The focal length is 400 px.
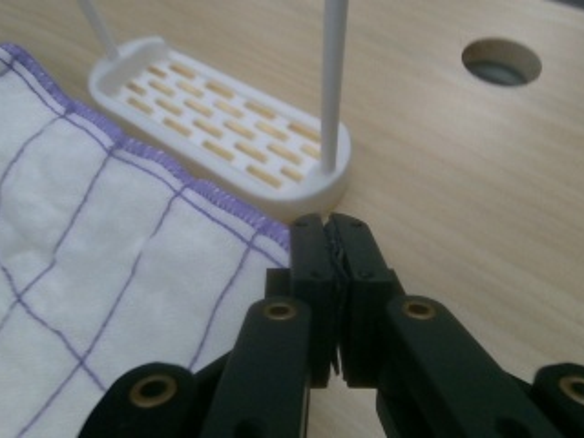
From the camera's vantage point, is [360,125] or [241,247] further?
[360,125]

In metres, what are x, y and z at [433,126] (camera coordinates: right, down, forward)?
(0.083, -0.054, 0.235)

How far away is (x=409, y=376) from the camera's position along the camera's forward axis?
0.06 meters

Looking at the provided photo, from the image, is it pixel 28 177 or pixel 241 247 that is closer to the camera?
pixel 241 247

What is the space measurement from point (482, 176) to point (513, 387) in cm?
18.3

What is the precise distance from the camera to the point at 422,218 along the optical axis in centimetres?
20.3

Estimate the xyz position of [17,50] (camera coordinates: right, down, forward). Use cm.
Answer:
(-14.1, -8.7, 20.0)

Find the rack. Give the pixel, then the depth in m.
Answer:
(221, 123), 0.227 m

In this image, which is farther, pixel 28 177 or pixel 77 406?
pixel 28 177

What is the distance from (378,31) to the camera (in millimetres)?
282

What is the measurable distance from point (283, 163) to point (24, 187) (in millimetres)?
125

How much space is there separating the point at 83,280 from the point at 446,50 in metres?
0.26

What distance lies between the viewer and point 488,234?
197 millimetres

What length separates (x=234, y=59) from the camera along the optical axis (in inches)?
10.79

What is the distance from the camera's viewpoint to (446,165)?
0.22 metres

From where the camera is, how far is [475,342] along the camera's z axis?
0.06m

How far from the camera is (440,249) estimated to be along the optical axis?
0.19m

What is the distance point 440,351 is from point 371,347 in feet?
0.07
